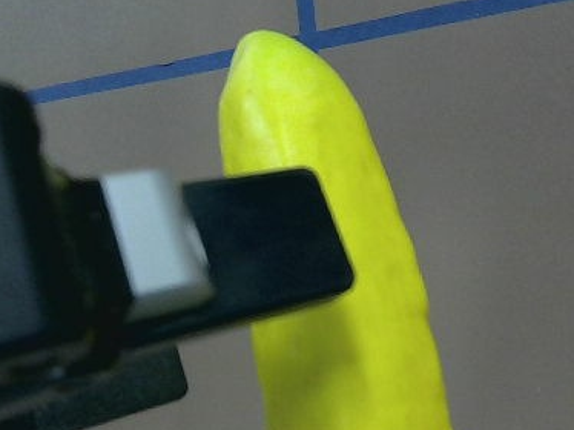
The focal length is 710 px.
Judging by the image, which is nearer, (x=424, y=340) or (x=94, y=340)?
(x=94, y=340)

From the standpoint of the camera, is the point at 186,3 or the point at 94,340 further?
the point at 186,3

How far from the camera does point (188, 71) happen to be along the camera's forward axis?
16.60 inches

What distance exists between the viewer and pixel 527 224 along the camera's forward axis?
1.104 ft

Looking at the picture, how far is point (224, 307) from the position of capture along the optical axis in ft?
0.335

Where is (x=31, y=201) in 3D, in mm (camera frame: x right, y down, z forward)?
(-28, -1, 78)

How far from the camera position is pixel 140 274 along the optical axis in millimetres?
93

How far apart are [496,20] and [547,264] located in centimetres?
12.0

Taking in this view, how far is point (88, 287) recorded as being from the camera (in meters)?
0.090

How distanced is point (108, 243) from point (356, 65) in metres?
0.298

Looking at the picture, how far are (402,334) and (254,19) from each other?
297 millimetres

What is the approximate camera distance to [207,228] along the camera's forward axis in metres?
0.107

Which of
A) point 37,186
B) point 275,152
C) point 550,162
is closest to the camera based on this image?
point 37,186

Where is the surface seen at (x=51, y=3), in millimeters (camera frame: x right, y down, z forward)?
(-155, -139, 469)

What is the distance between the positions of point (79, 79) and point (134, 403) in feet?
1.116

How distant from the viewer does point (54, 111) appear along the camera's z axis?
469 millimetres

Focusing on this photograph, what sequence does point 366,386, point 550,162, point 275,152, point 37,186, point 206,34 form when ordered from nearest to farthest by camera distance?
point 37,186 < point 366,386 < point 275,152 < point 550,162 < point 206,34

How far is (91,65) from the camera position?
45.4 centimetres

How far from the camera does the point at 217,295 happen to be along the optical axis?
0.334ft

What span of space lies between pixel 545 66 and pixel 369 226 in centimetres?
22.1

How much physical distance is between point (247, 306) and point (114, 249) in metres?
0.022

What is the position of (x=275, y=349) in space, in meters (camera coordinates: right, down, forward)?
(-0.002, 0.027, 0.144)

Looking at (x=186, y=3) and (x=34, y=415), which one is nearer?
(x=34, y=415)
